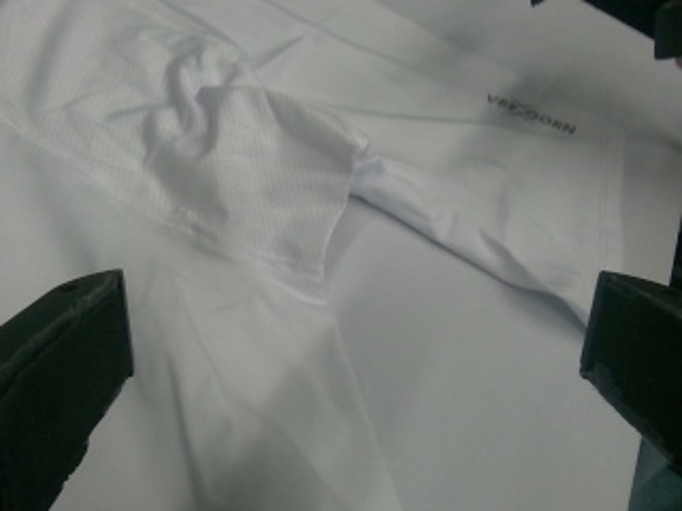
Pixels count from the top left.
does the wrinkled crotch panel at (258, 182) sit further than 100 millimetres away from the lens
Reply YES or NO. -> YES
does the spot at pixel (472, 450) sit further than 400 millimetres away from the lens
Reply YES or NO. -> NO
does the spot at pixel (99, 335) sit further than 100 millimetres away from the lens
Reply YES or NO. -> NO
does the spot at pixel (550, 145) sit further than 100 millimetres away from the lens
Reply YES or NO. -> YES
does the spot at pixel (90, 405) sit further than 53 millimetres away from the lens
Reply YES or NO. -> YES
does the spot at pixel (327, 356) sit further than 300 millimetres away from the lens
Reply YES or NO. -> NO
